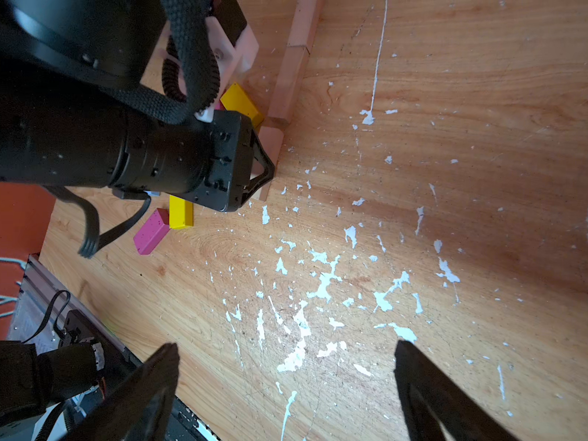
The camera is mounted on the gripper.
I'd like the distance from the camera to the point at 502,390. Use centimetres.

I'd say 18.1 cm.

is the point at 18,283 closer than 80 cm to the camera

yes

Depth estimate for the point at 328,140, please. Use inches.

Maybe 10.1 in.

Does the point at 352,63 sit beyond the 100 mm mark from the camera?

yes

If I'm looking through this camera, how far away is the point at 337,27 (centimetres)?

Depth: 26.6 cm.

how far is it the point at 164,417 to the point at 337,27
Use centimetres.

About 32.9 cm.

